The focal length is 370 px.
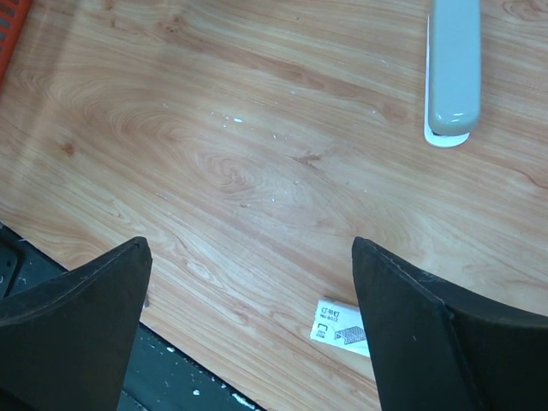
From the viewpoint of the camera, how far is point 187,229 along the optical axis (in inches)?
13.18

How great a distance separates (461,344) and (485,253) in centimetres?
22.2

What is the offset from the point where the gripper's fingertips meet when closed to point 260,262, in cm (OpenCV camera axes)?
(0.4, 3.1, 16.4)

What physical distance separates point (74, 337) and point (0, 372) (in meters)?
0.025

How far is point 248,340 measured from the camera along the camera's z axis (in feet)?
1.024

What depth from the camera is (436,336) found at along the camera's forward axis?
3.25 inches

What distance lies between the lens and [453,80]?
23.2 centimetres

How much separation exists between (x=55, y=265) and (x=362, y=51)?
1.207 ft

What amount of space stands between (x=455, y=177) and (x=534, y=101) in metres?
0.071

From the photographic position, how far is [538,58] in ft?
0.861

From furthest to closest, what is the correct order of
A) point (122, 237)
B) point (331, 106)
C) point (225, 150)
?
point (122, 237) → point (225, 150) → point (331, 106)

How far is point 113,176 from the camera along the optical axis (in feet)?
1.192

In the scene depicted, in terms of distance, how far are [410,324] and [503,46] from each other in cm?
25.9

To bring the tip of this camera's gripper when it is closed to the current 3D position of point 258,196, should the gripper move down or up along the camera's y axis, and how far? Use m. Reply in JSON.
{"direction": "up", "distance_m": 0.025}

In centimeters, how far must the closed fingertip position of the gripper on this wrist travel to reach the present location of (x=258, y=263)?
16.8

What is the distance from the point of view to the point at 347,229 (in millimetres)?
293

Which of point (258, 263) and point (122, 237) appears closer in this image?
point (258, 263)

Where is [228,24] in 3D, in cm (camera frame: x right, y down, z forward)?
(-4.3, -16.7, 33.4)

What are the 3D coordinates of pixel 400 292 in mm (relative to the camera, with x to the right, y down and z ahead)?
(34, 24, 102)

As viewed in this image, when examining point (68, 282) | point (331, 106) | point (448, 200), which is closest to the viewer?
point (68, 282)

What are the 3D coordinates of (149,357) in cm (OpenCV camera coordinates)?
(-11.7, 14.2, 33.6)

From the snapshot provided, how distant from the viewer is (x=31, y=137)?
400mm

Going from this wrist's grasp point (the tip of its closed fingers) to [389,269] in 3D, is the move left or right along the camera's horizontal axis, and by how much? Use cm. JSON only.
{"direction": "right", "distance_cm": 4.9}

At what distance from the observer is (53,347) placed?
0.076m

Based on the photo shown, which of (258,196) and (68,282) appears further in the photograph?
(258,196)

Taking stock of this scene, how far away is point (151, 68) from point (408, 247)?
0.289 m

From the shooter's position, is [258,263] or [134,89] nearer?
[258,263]
